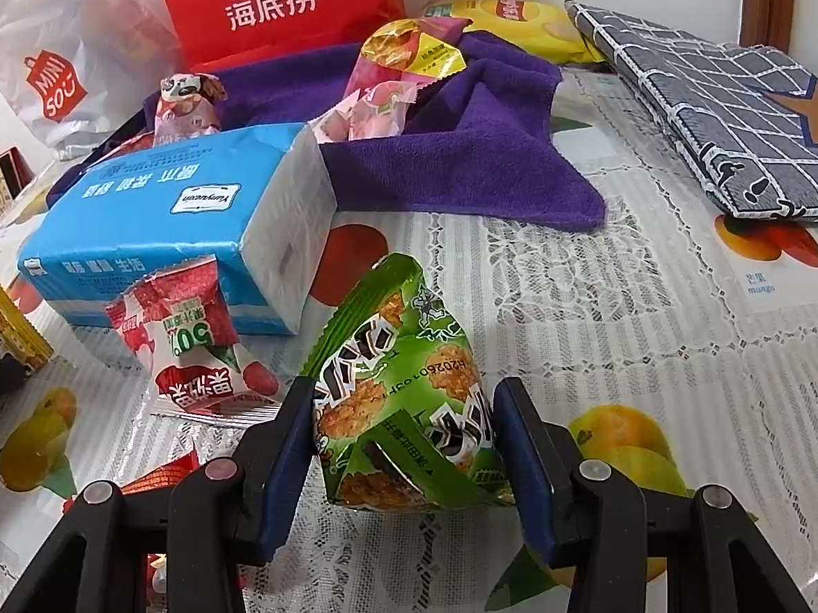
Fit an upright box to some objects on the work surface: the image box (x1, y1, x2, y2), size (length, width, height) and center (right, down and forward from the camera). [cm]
red candy packet: [107, 256, 280, 414]; [6.7, 3.4, 5.1]; [-8.1, 1.8, 13.7] cm

